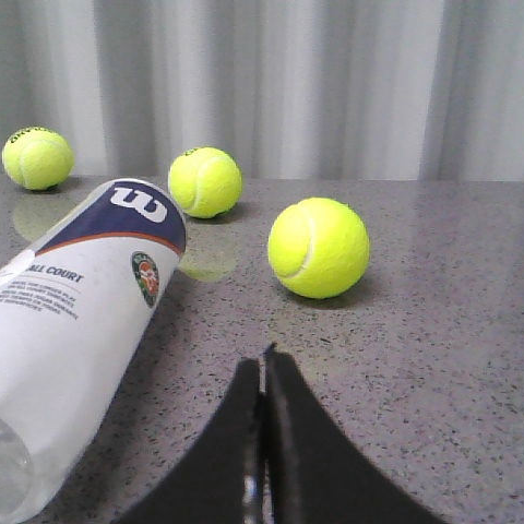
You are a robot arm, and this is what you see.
> The gripper needs to line up with the tennis can at (64, 329); what side-to-side move does that take in meters? Tell me briefly.
Around 0.076 m left.
> What's the approach-axis offset to the tennis can at (64, 329) from the fingertips in meters? Tell me briefly.
Approximately 0.081 m.
